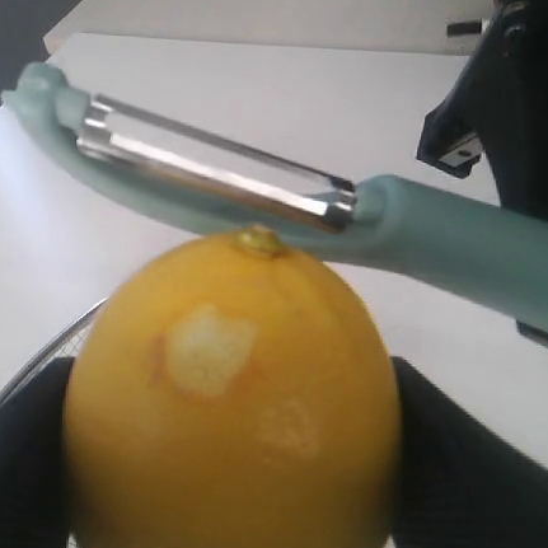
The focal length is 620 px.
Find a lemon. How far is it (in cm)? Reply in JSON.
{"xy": [232, 394], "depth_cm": 8.2}
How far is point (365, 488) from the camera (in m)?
0.087
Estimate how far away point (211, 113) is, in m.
0.646
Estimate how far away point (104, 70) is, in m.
0.758
